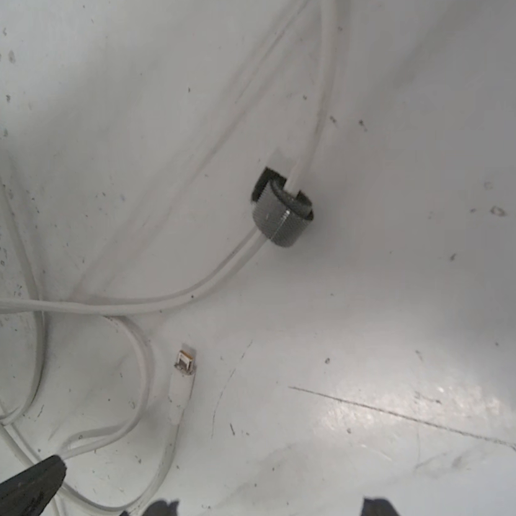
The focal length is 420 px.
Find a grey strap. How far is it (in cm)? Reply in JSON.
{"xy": [281, 211], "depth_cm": 13.1}
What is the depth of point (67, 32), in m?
0.180
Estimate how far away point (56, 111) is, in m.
0.194
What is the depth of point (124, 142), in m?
0.178
